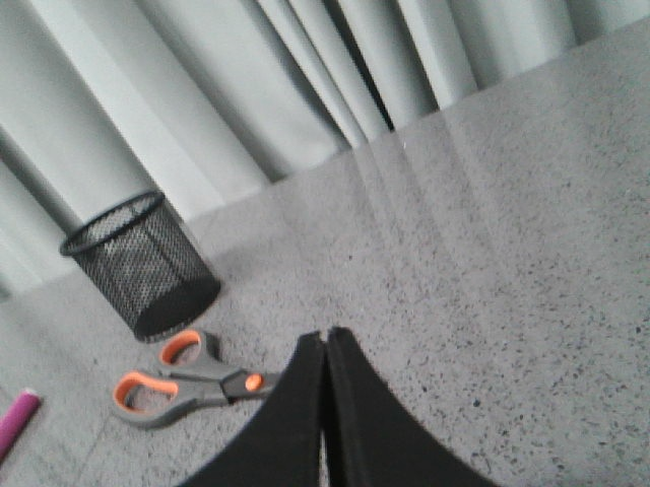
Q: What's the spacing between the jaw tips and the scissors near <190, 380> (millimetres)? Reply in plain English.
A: Distance from the fingertips to the scissors near <190, 380>: 235 mm.
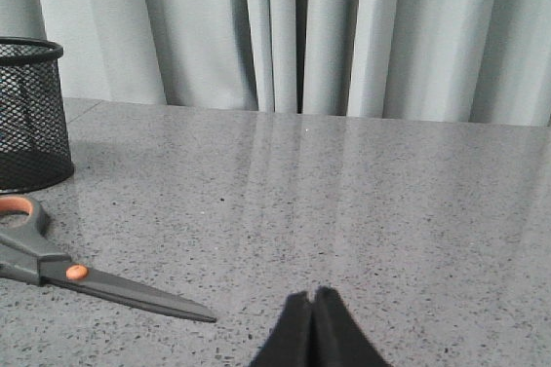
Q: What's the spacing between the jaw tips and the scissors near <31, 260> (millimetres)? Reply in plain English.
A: Distance from the fingertips to the scissors near <31, 260>: 208 mm.
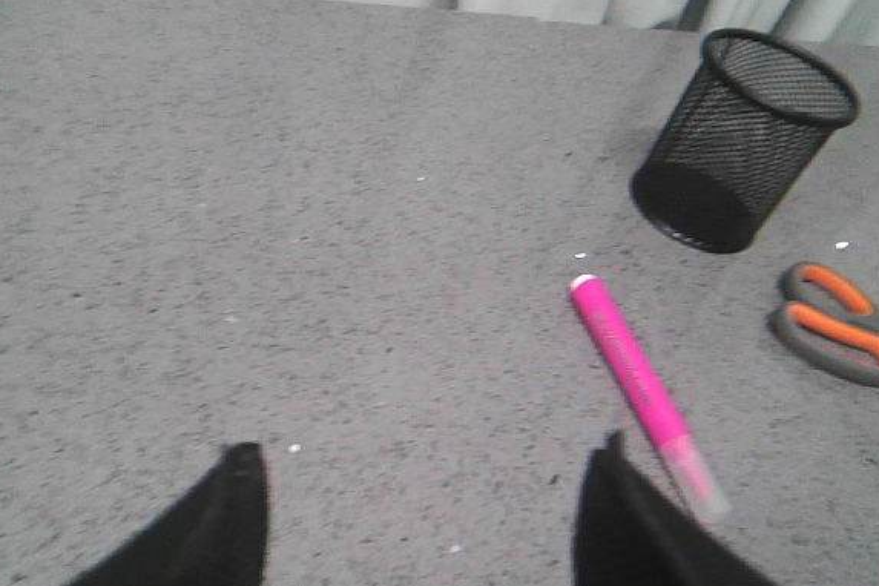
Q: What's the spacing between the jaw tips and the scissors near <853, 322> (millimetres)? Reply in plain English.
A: Distance from the fingertips to the scissors near <853, 322>: 380 mm.
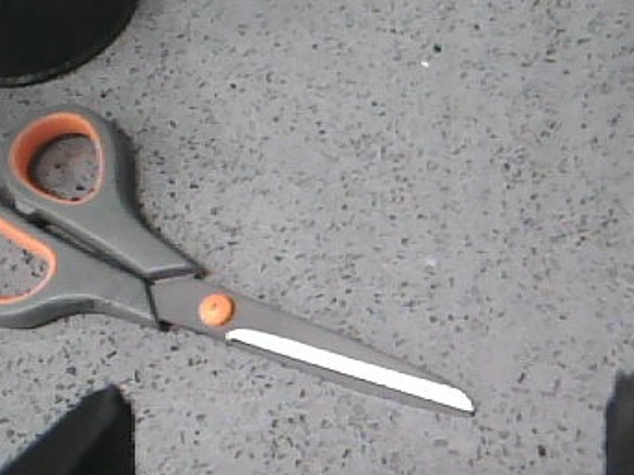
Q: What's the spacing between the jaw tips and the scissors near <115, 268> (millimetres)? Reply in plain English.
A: Distance from the fingertips to the scissors near <115, 268>: 183 mm.
